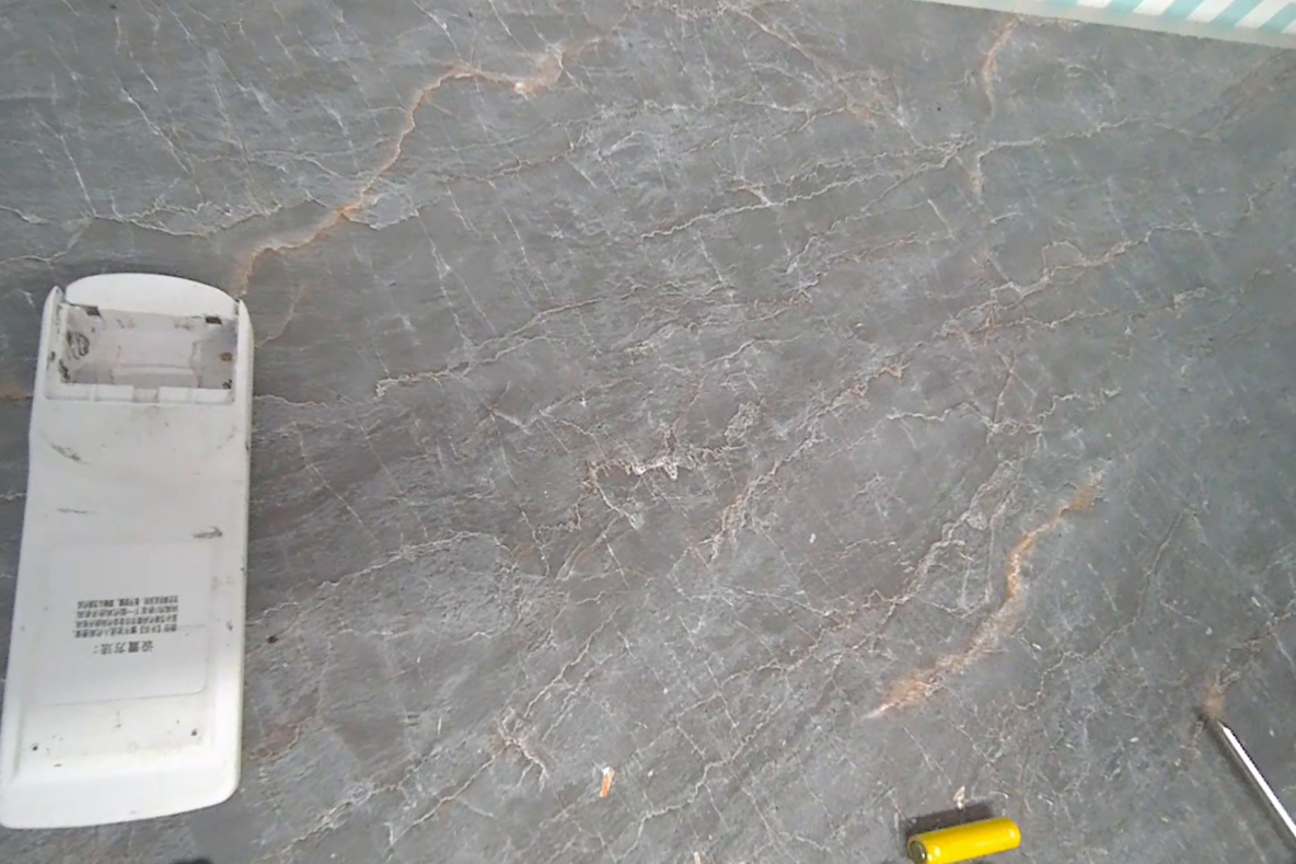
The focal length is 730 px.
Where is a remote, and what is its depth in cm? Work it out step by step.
Location: (127, 563)
Edge pixels: (115, 823), (134, 272)
Size in pixels = √((134 - 115)² + (823 - 272)²) = 551 px
Actual size ≈ 14.7 cm
Distance = focal length · actual size / size in pixels = 730 · 14.7 / 551 = 19.5 cm
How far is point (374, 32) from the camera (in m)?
0.297
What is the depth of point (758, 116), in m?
0.349
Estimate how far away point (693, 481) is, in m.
0.282
